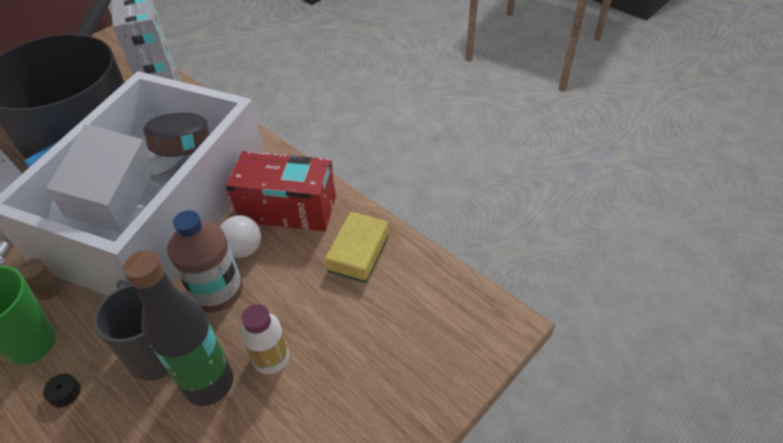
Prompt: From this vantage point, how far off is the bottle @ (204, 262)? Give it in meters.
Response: Approximately 0.690 m.

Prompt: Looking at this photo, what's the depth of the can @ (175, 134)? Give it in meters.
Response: Approximately 0.792 m.

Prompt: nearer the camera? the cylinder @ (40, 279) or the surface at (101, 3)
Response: The cylinder @ (40, 279).

